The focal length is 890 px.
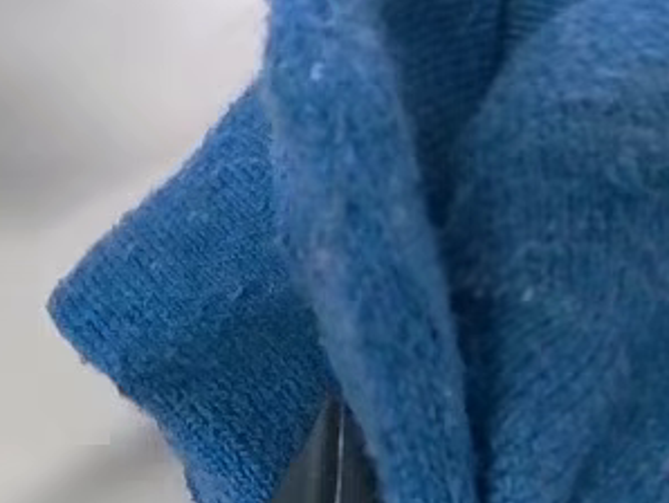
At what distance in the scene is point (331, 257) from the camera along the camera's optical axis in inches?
2.36

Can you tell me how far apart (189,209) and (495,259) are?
45 mm

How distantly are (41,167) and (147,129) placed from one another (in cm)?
1.7

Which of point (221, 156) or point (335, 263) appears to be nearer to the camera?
point (335, 263)

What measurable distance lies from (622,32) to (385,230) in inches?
0.96

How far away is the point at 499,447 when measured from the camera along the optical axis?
0.060 metres

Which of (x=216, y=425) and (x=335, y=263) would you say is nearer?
(x=335, y=263)

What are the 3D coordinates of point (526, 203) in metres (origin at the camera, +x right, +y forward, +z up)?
(0.014, 0.064, 0.003)

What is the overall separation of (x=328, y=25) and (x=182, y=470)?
6.5 centimetres

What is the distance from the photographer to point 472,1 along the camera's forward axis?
76 millimetres

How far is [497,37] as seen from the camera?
7.8 cm

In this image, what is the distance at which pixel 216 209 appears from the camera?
0.322ft

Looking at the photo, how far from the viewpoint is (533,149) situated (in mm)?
64

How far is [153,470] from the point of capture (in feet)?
0.353

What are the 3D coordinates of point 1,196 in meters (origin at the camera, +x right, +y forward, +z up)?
(-0.049, 0.133, 0.008)

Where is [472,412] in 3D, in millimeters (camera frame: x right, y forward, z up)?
(10, 61, -11)

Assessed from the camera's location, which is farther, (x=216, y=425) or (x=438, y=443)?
(x=216, y=425)

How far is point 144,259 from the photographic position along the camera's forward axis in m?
0.098

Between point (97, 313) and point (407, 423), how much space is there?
4.8 cm

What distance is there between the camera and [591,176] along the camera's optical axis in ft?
0.203
